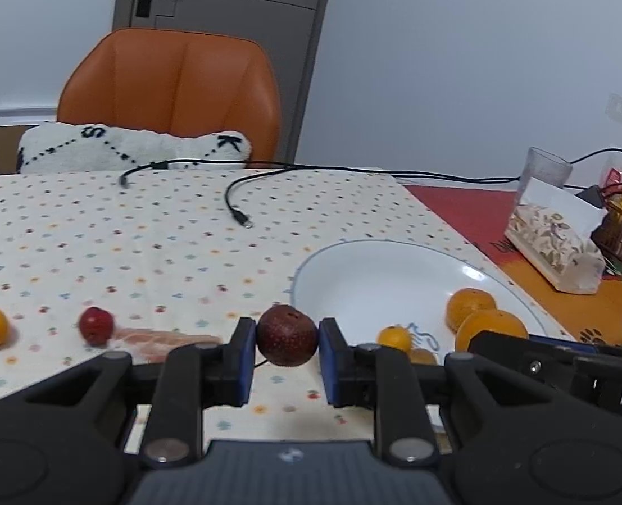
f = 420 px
The photo places the surface at <236, 195> at a depth of 48.8 cm.
Measured from the camera, the farther of the surface at <576, 30> and the surface at <434, 300> is the surface at <576, 30>.
Seen from the camera, the surface at <113, 223> lies further off than the surface at <418, 340> by about 5.9 cm.
Of the surface at <583, 375> and the surface at <262, 259>, the more remote from the camera is the surface at <262, 259>.
